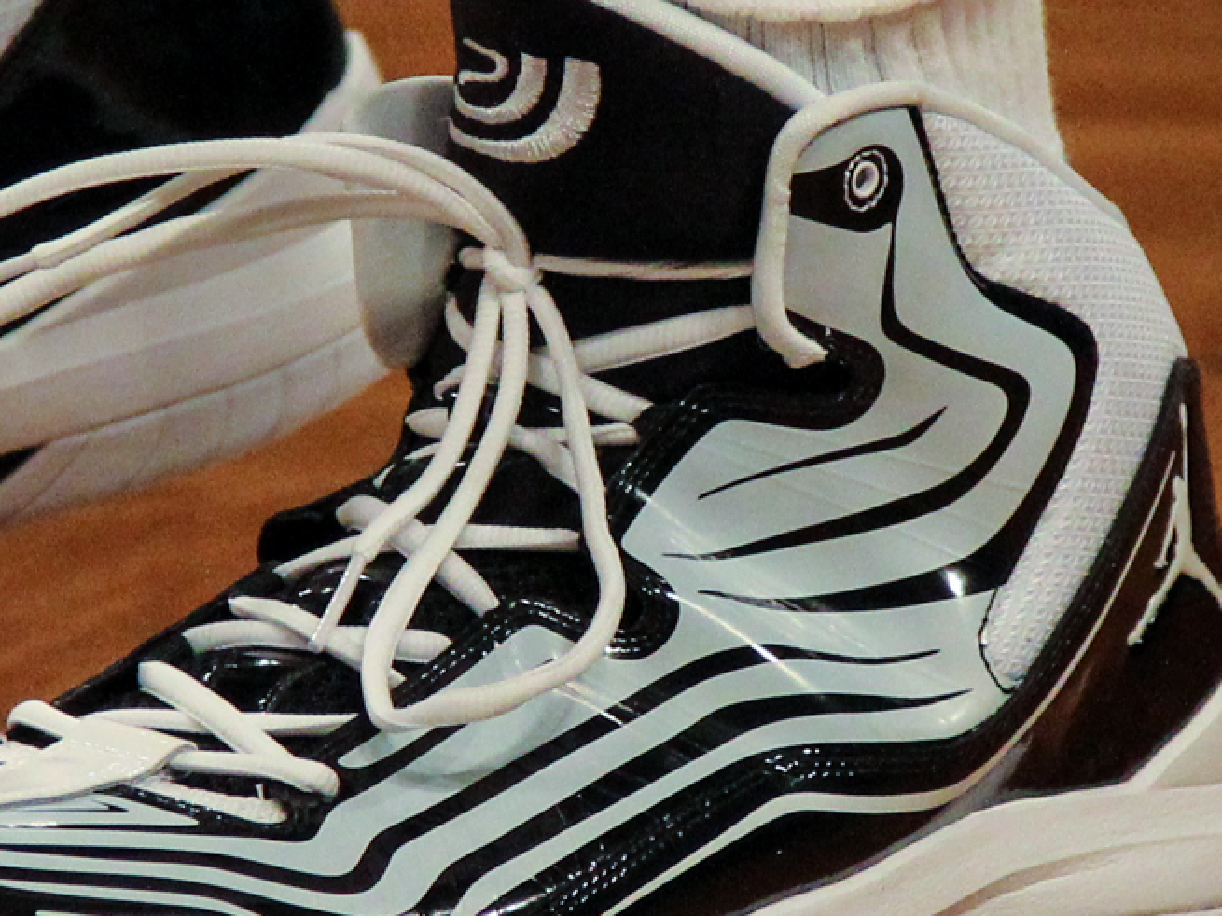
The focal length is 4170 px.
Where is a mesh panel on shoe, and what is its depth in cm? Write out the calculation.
Position in the image: (1129, 357)
Edges: (1025, 674), (1040, 165)
Size in the image = sqrt((1040 - 1025)^2 + (674 - 165)^2) = 509 px
Real size: about 10.0 cm
Distance from the camera = focal length * real size / size in the image = 4170 * 10.0 / 509 = 81.9 cm
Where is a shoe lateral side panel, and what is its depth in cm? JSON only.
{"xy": [997, 758], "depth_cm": 80.9}
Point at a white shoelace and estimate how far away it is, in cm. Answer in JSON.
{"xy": [375, 527], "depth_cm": 78.7}
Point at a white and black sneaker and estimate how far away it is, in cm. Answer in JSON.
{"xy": [592, 676], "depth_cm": 78.4}
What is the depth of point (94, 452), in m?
0.995
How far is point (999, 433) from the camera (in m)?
0.810
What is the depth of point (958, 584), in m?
0.809
